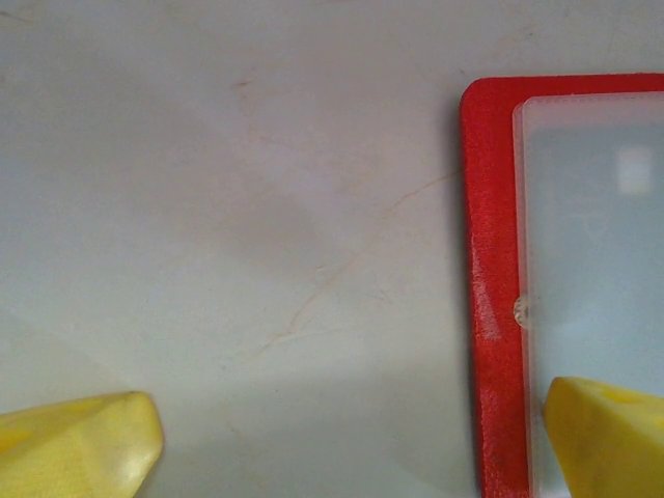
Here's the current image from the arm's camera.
Q: Does reaching the red cover at [490, 101] mean moving the hand left or right?
A: right
Q: The red cover at [490, 101] — how far ahead of the fingertips along the approach axis? Give it in mm. A rough figure will do. Don't use digits.
A: thirty-two millimetres
Q: Determine, in the wrist camera frame, whether the TCP must shift up or down to point straight at the red cover at [490, 101].
A: up
